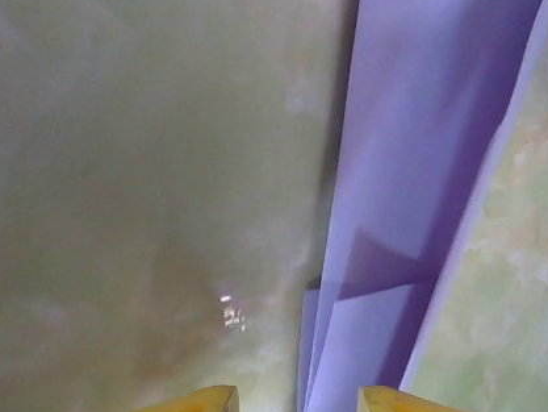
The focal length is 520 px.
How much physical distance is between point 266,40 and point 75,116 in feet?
0.120

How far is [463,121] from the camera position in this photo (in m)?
0.133

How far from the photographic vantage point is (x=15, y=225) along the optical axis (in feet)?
0.241

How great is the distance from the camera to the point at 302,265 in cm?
10.8

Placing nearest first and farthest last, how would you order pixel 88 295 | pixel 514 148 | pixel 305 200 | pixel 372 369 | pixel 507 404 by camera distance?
pixel 88 295
pixel 305 200
pixel 372 369
pixel 514 148
pixel 507 404

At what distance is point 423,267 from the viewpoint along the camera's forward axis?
0.436ft

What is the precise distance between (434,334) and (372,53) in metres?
0.081

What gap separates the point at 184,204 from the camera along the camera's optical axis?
0.089m

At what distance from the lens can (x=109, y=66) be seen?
7.7 cm

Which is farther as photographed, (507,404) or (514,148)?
(507,404)

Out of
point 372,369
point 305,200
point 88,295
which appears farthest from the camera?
point 372,369

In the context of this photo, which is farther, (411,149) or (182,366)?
(411,149)

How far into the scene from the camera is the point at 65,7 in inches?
2.85

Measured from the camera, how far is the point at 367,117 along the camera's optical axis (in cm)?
11.1

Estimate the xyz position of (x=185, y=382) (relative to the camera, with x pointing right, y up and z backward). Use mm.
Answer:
(-16, -33, -95)

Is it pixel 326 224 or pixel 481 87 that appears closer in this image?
pixel 326 224

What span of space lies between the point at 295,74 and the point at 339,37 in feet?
0.044

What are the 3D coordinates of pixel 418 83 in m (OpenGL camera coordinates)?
(0.033, 0.028, -0.119)

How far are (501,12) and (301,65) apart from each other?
0.070m

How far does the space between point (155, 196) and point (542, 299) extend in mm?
158

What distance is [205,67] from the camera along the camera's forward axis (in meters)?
0.087

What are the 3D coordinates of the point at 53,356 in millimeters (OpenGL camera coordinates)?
(-34, -23, -80)
